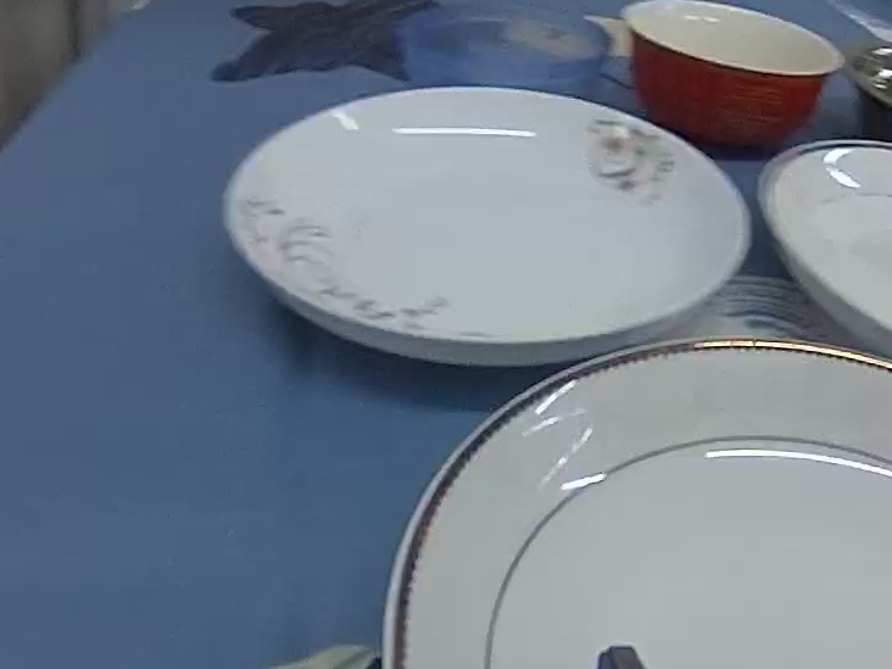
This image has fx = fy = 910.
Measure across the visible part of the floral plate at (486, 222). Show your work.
True span ~ 17.8 cm
Edge pixels: (224, 227), (752, 227)
Span in pixels = 752 - 224 = 528 px
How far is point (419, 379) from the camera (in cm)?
27.7
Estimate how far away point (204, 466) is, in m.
0.244
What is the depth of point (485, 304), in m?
0.302
